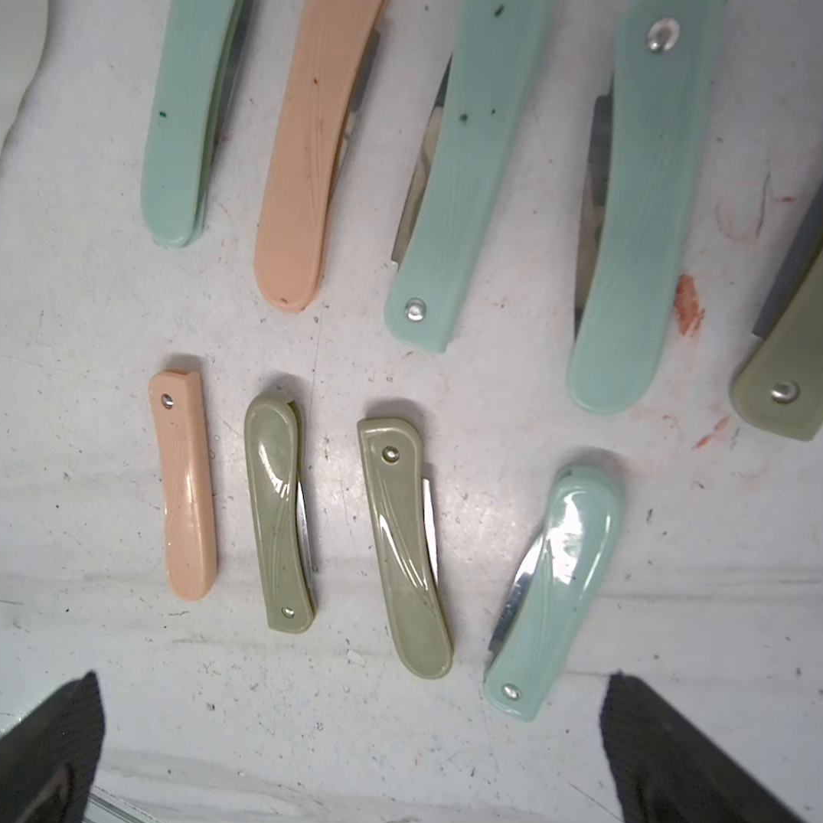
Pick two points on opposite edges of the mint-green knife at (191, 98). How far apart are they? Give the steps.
Physical size ≈ 2.3 cm
Endpoints: (155, 91), (228, 105)
Size in pixels = √((228 − 155)² + (105 − 91)²) = 74 px
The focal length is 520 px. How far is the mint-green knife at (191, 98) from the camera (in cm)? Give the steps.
Depth = focal length × physical size / size in pixels = 520 × 2.3 / 74 = 16.2 cm
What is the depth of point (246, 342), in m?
0.19
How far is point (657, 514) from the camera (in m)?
0.16
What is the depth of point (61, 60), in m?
0.18
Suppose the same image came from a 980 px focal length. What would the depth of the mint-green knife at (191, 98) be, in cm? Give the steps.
Depth = focal length × physical size / size in pixels = 980 × 2.3 / 74 = 30.5 cm
